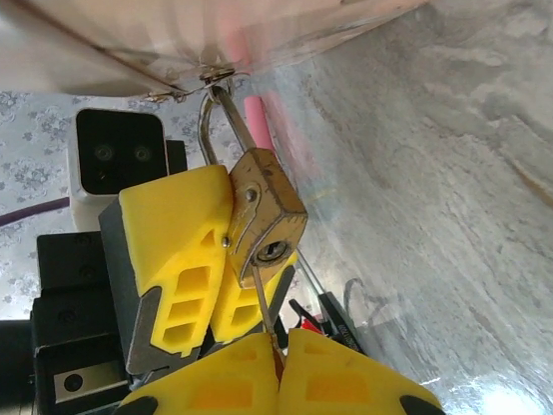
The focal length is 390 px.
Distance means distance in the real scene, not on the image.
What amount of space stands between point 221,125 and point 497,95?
0.546m

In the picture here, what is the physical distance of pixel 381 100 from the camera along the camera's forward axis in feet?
0.490

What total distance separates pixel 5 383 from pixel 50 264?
7.4cm

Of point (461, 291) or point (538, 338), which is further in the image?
point (461, 291)

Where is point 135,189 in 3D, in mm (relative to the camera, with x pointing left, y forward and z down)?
(42, 114, -5)

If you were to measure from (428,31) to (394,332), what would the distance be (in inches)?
6.75

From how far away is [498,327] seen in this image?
0.381ft

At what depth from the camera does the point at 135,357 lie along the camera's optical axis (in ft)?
0.396

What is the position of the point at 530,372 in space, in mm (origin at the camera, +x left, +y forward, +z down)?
(-70, 107, 45)

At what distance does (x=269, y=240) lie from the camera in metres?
0.105

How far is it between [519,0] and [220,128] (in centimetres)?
55.6

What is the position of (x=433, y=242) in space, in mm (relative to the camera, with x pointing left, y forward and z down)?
(-57, 142, 13)

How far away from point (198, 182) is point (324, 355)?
5.9 centimetres

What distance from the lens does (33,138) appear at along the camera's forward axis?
1.872 ft

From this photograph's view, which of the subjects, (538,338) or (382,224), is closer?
(538,338)

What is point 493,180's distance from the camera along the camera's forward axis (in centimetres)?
9.8

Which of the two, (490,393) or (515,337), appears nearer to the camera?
(515,337)

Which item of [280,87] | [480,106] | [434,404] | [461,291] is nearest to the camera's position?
[434,404]

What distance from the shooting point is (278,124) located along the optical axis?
418 millimetres

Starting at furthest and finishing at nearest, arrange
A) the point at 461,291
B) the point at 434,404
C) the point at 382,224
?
the point at 382,224 → the point at 461,291 → the point at 434,404

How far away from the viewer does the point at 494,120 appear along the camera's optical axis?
0.092 metres

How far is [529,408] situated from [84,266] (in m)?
0.160

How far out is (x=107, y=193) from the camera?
173mm
